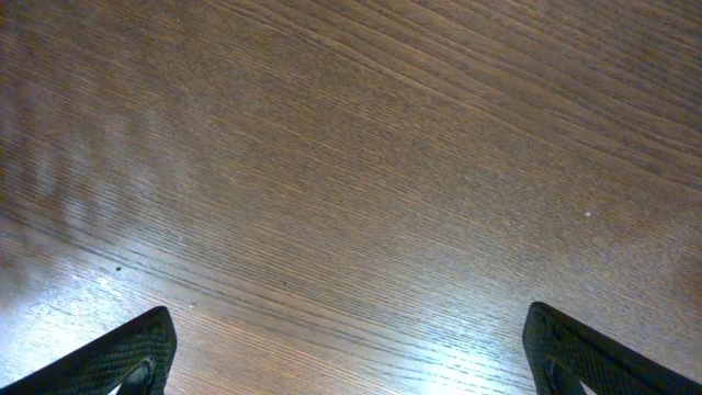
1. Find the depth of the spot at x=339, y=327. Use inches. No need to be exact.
It's about 9 inches away.
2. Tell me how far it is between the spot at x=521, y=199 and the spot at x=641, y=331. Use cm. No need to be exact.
Somewhere around 11 centimetres.
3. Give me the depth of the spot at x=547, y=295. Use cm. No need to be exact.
About 20 centimetres.
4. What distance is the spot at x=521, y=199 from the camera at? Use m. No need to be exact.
Depth: 0.19 metres.
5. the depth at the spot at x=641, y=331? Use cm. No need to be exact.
21 centimetres.
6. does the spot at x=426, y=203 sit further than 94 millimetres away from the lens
Yes
